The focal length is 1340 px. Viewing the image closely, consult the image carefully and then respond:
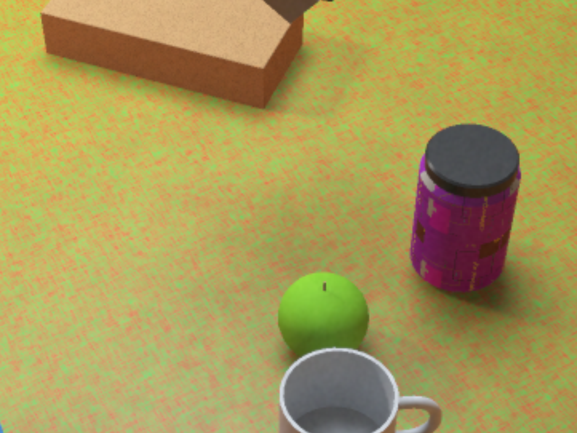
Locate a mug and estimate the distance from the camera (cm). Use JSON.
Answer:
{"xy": [342, 411], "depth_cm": 110.9}

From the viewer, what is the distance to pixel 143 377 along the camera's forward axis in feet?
3.73

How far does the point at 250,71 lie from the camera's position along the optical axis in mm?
1342

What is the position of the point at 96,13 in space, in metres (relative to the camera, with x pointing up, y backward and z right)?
(0.211, -1.392, -0.199)

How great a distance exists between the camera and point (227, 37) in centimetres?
136.6

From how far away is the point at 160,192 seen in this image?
1289mm

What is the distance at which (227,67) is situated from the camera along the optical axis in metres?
1.35

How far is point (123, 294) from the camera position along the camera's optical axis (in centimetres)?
120.0

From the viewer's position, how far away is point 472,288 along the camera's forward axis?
1195mm

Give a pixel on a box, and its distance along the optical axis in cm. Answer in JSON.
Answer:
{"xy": [171, 29], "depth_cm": 137.4}

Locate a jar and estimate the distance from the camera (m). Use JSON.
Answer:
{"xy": [464, 206], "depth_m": 1.120}

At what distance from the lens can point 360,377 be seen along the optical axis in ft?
3.53
